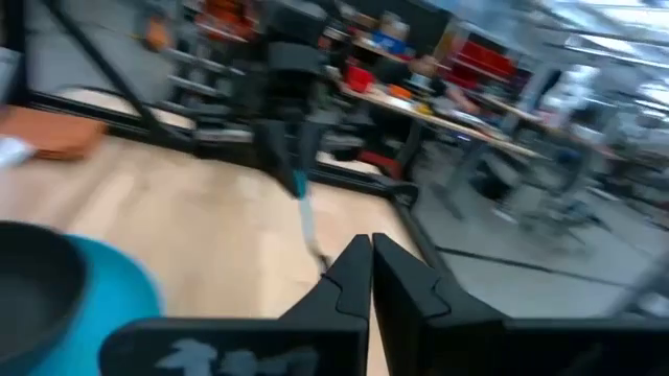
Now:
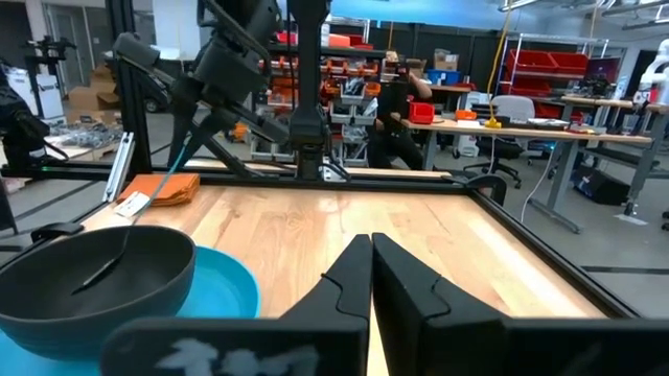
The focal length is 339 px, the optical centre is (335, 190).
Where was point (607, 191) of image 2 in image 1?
[492, 188]
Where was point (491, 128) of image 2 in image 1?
[419, 113]
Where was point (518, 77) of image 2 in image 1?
[455, 66]
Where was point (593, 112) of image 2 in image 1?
[502, 115]
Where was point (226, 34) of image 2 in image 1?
moved
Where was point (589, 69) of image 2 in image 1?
[511, 76]
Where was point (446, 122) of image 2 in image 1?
[380, 95]
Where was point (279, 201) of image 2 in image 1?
[197, 174]
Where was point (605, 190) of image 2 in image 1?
[491, 187]
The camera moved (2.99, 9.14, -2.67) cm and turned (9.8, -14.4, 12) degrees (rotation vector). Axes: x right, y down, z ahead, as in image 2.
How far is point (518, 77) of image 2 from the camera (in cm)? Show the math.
In image 1: (455, 66)
Lens distortion: small
Without the rotation = (455, 66) rotated by (-9.8, 14.4, -12) degrees = (526, 85)
Parallax in x = 526 - 518 = 8 px, too small to triangulate
Estimated depth: about 377.5 cm
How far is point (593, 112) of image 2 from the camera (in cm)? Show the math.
In image 1: (502, 115)
Lens distortion: small
Without the rotation = (502, 115) rotated by (-9.8, 14.4, -12) degrees = (599, 120)
Parallax in y = 120 - 112 = 8 px, too small to triangulate
Estimated depth: about 348.7 cm
